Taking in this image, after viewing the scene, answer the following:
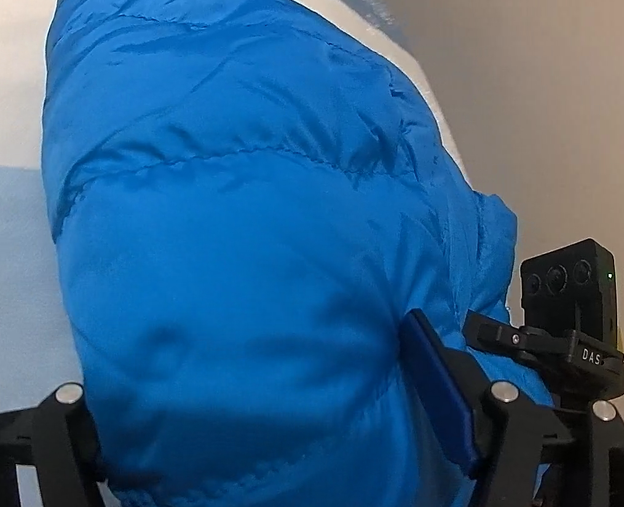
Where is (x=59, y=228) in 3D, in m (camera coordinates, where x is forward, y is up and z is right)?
(0.084, 0.005, -0.066)

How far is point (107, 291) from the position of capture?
0.08 m

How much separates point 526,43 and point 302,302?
81.3cm

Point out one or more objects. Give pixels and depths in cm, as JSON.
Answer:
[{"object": "plain wall", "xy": [561, 66], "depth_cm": 57.4}, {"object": "folded blue puffer jacket", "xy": [236, 189], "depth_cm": 9.2}]

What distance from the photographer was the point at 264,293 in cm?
8.8

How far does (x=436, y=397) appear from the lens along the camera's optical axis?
0.09 m

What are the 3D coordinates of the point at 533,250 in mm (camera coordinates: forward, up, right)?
(678, -1, 451)

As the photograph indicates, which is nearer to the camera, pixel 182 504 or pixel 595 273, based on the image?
pixel 182 504

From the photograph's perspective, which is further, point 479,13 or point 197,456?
point 479,13

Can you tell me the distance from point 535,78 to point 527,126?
10.4 centimetres

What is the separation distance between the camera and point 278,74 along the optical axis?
0.11 meters

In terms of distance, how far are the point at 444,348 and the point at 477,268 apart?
2.75 inches

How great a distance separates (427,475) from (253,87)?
131 mm

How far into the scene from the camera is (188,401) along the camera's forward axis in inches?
2.99

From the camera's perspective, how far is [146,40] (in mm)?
97

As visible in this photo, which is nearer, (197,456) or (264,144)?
(197,456)

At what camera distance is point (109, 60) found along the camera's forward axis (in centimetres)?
9.1

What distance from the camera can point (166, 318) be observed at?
0.08m
